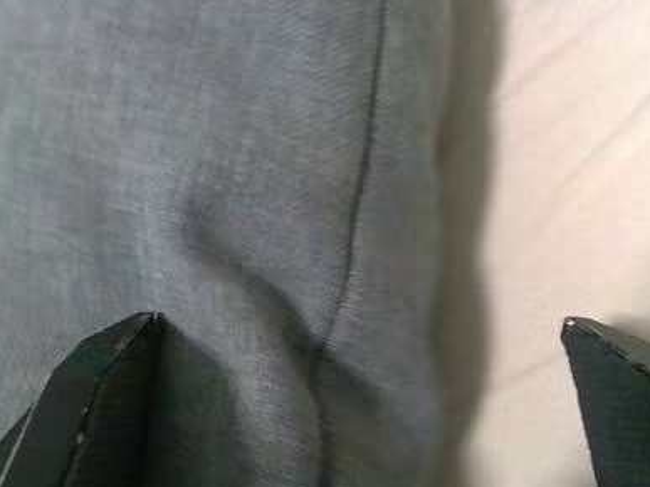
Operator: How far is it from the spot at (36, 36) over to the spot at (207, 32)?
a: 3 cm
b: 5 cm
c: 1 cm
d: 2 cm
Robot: a
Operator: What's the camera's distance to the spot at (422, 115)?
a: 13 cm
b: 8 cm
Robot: a
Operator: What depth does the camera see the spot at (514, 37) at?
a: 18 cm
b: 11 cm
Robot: a
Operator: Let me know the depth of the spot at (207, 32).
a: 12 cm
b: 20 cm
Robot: a
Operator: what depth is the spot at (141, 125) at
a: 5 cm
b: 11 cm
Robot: b
